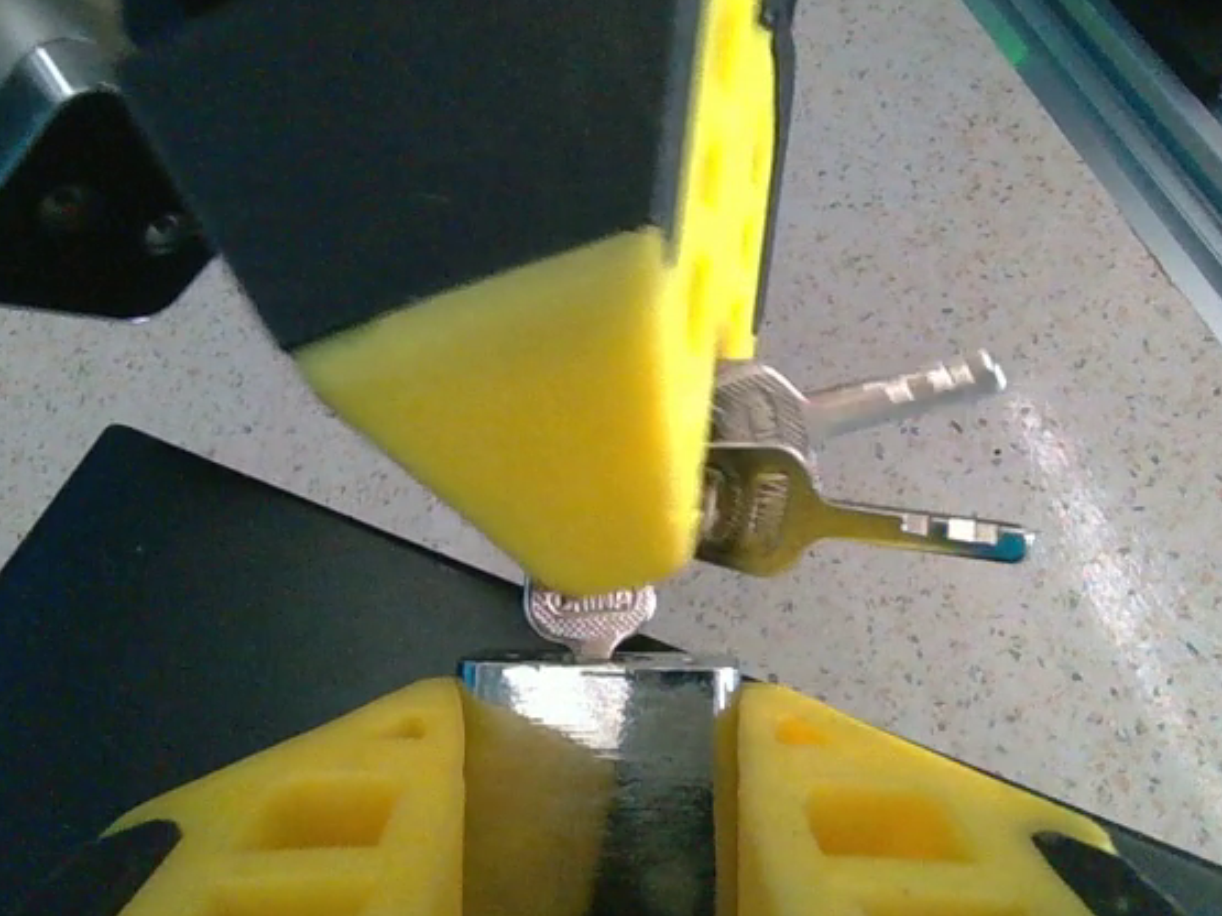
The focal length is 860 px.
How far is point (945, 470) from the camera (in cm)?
29.6
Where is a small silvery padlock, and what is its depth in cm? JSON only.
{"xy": [646, 791], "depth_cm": 8.3}
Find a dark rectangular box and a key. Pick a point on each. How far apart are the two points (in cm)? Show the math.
Dark rectangular box: pixel (172, 648), depth ≈ 12.5 cm
Key: pixel (591, 613), depth ≈ 9.2 cm
Difference across the image ≈ 6.2 cm
Depth difference = 12.5 - 9.2 = 3.3 cm
Distance = √(difference across the image² + depth difference²) = √(6.2² + 3.3²) = 7.0 cm
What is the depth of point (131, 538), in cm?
13.2
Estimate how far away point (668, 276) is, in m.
0.061
